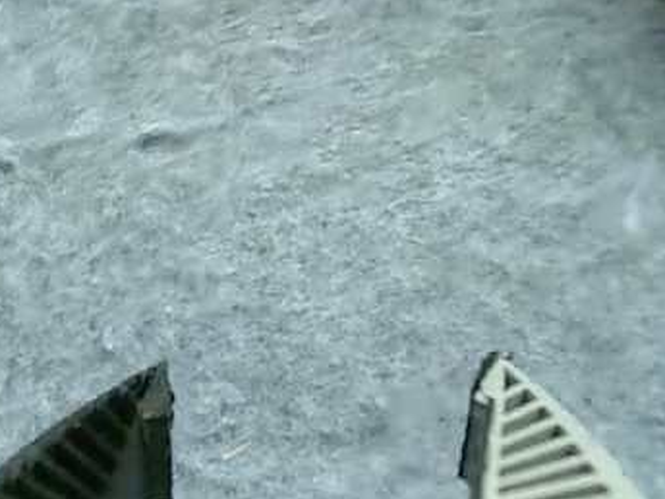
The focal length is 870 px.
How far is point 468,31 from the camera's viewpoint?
186mm

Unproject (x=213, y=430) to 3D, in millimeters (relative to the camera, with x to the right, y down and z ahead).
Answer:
(-23, 35, 165)

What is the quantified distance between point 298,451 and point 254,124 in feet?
0.223

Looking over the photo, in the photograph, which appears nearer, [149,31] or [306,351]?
[306,351]

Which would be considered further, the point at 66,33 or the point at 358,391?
the point at 66,33

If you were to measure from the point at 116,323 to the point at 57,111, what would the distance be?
0.051 meters

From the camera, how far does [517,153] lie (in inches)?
6.98

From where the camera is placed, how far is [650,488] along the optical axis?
15.8cm

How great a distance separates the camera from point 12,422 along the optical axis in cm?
16.8

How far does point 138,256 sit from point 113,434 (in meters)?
0.069

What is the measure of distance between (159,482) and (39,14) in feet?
0.407

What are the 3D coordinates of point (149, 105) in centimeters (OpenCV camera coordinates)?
(-4.0, -3.1, 18.7)

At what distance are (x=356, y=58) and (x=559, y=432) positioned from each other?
10.3cm

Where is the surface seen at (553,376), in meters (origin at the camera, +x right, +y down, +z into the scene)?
(0.040, 0.023, 0.165)

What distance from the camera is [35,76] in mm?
191

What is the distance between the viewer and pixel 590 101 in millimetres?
180

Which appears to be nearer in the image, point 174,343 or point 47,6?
point 174,343

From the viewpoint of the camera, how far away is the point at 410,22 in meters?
0.188

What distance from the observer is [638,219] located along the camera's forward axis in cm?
17.2

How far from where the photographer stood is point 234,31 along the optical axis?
190 millimetres

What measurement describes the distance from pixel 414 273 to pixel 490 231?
0.054ft
